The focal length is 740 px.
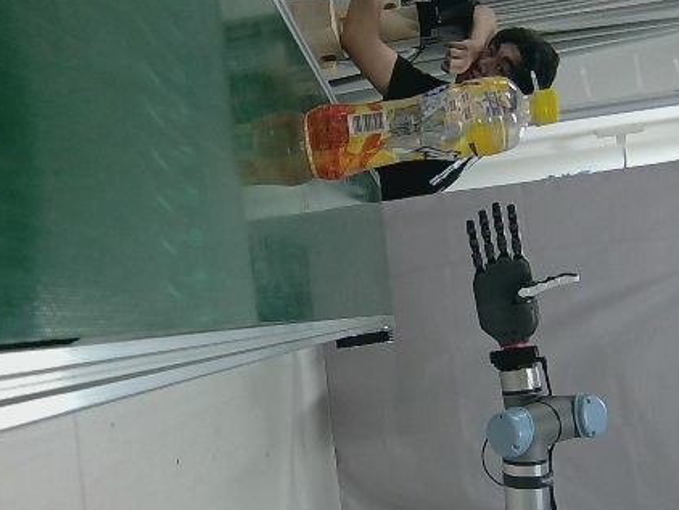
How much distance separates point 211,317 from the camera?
335 millimetres

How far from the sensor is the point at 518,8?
9.314 feet

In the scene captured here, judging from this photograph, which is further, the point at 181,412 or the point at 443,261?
the point at 443,261

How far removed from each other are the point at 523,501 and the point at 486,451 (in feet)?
1.589

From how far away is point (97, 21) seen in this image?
0.254 m

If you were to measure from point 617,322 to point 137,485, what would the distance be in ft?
4.133

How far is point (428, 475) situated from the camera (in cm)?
169.2

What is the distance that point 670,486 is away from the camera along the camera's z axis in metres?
1.610

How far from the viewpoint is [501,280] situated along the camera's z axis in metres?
1.370

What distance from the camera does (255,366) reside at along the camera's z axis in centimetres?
113.9

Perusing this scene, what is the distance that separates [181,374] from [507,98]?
0.491 metres

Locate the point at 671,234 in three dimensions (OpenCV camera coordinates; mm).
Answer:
(735, -45, 1647)

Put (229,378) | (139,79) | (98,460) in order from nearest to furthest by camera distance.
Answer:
1. (139,79)
2. (98,460)
3. (229,378)

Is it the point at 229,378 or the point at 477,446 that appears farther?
the point at 477,446

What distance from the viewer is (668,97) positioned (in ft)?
5.508

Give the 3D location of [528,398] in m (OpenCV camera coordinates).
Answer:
(0.336, 0.255, 1.307)

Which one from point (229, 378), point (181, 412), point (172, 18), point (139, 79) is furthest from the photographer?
point (229, 378)

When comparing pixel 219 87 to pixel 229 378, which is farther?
pixel 229 378

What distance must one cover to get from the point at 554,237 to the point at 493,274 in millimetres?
370

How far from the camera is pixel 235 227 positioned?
393mm

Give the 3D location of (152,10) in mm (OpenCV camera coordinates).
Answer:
(-77, -100, 310)

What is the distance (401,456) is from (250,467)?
734 mm

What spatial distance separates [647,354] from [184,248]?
5.050 ft
